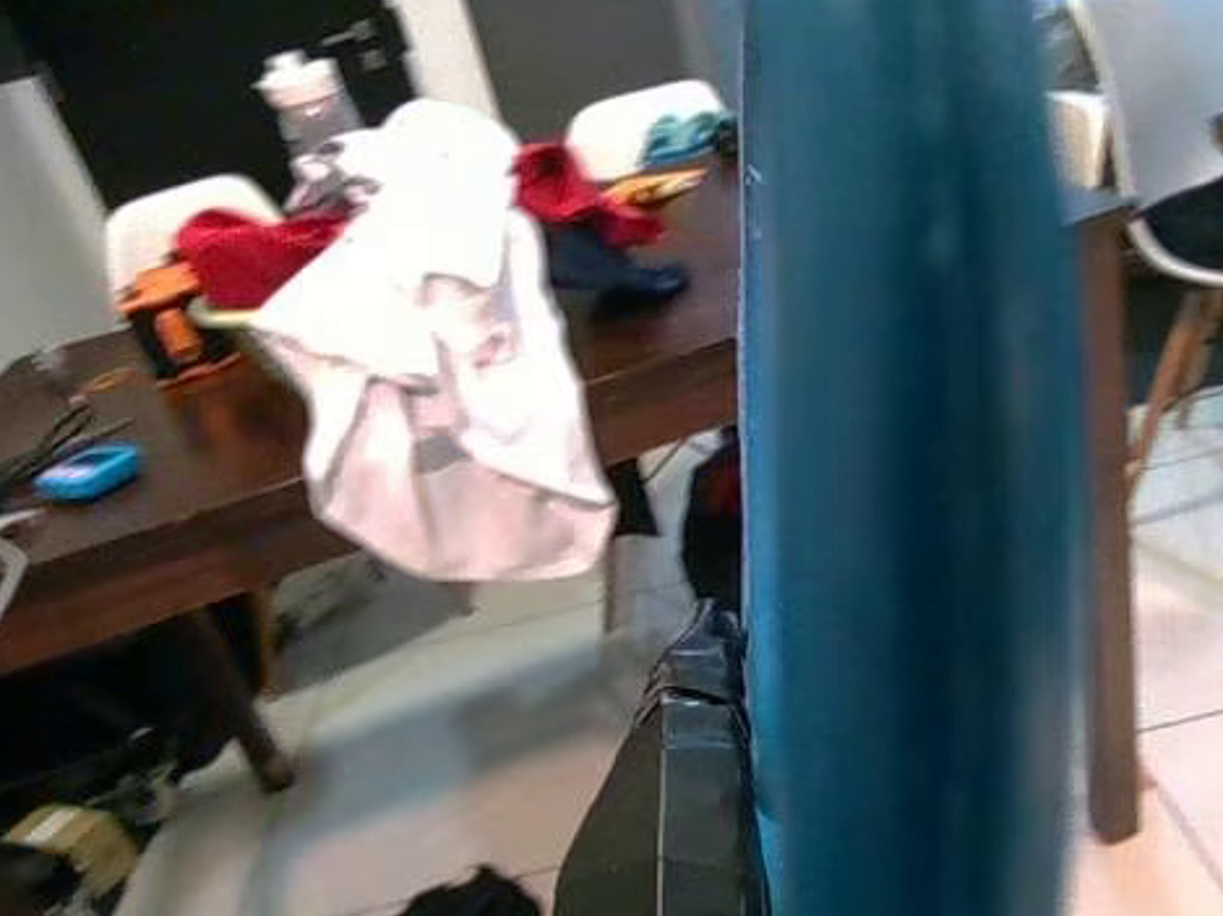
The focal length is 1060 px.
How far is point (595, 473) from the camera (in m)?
0.723
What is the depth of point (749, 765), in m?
0.080
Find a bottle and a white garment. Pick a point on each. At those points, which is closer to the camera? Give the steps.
Bottle: at (303, 87), depth ≈ 109.7 cm
White garment: at (421, 340), depth ≈ 70.4 cm
Depths: 70.4 < 109.7
Closer to the camera: white garment
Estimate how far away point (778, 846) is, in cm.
6.1
